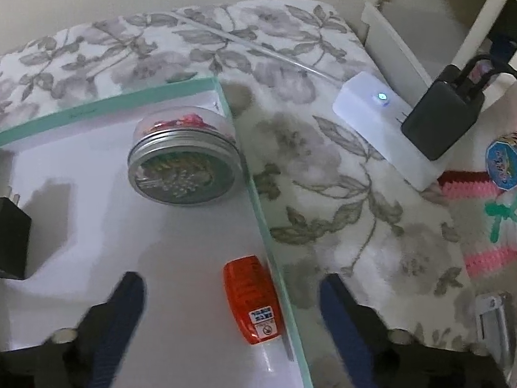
Would tapping the black adapter located at [441, 121] from the left move it closer to the middle of the image?

no

Does moving the orange tube located at [253, 304] leftward, as the camera sees it, eat into the gap between it and the white power strip located at [385, 126]?

no

Which way could the white power strip located at [385, 126] slide in the image and risk hitting the orange tube located at [253, 304], left or right?

left

